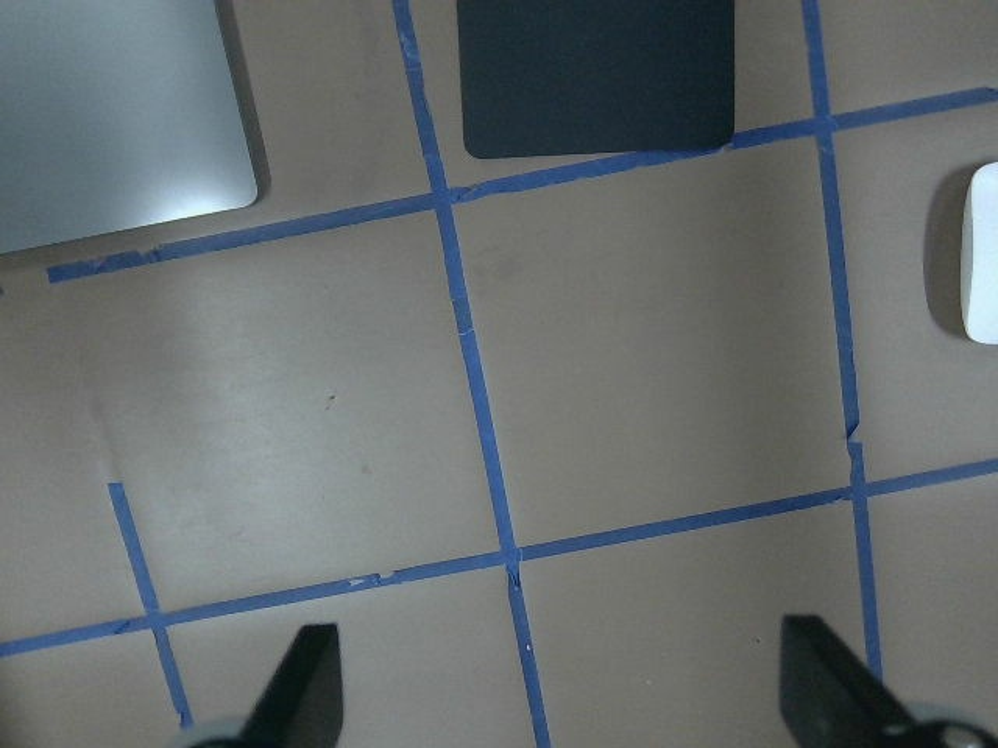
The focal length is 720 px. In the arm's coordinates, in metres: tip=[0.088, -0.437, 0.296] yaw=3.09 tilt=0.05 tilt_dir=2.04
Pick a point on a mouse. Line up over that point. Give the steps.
Mouse: pixel (975, 211)
Going straight down, the gripper lands at: (512, 395)
Offset right in the picture ≈ 0.279 m
Offset up in the picture ≈ 0.109 m
Picture right, in the arm's axes = (cos(yaw), sin(yaw)) = (cos(3.09), sin(3.09)) = (-0.999, 0.052)
Picture up, in the arm's axes = (-sin(yaw), cos(yaw)) = (-0.052, -0.999)
Move = offset right · picture right + offset up · picture up = 0.279 · (-0.999, 0.052) + 0.109 · (-0.052, -0.999) = (-0.284, -0.094) m
New position = tip + move = (0.088, -0.437) + (-0.284, -0.094) = (-0.196, -0.531) m
Length of the move = √((-0.284)² + (-0.094)²) = 0.299 m
Lined up before the move (within 0.02 m)? 0.299 ≥ 0.02, so no
